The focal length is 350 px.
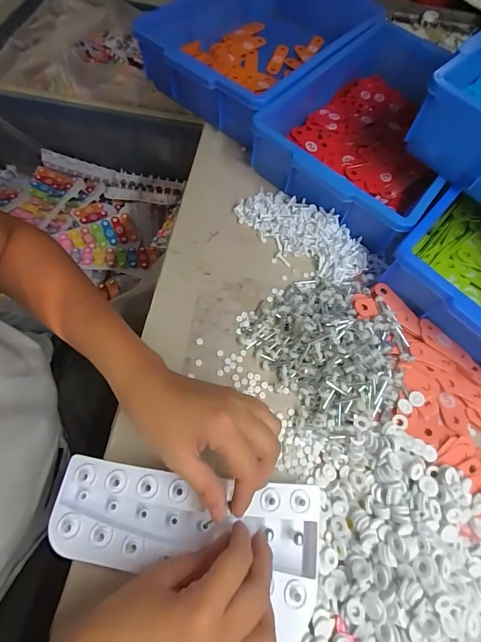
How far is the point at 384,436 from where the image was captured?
368 mm

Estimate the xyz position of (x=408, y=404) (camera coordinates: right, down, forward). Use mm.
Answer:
(187, 84, 382)

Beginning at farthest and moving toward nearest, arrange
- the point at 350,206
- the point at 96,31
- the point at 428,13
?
1. the point at 96,31
2. the point at 428,13
3. the point at 350,206

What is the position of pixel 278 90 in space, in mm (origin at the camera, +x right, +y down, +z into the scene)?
(51, -309, 415)

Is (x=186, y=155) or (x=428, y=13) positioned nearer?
(x=428, y=13)

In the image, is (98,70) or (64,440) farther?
(98,70)

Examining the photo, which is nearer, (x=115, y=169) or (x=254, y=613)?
(x=254, y=613)

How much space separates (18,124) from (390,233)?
1105 mm

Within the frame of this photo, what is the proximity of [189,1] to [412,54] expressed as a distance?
374mm

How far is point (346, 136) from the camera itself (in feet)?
1.655

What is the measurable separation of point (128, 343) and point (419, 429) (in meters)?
0.320

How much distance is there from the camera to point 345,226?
44.9 cm

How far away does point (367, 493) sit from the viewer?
35.7cm

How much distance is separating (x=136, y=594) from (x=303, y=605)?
13.8cm

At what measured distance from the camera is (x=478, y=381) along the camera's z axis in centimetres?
40.0

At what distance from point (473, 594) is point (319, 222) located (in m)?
0.402

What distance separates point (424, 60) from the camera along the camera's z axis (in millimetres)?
513

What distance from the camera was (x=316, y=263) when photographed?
460 mm

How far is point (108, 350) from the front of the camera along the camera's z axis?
33.2cm

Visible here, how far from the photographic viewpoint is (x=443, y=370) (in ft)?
1.306

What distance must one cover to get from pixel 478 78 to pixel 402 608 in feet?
2.012

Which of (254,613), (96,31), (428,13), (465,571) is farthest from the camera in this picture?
(96,31)

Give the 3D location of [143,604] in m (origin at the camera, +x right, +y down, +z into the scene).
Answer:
(-0.062, 0.182, 0.265)
